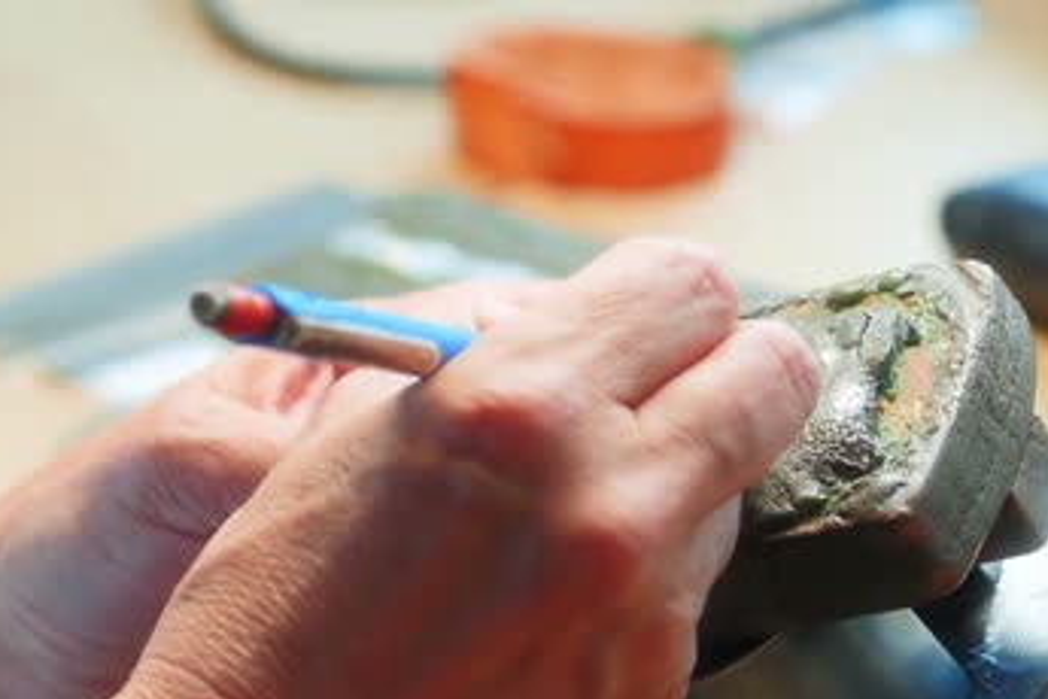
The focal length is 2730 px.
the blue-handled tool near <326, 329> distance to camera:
59.1 centimeters
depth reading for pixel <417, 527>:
59.9 centimeters
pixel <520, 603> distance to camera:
59.8 centimeters
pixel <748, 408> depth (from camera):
62.7 centimeters
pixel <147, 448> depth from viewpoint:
80.0 centimeters
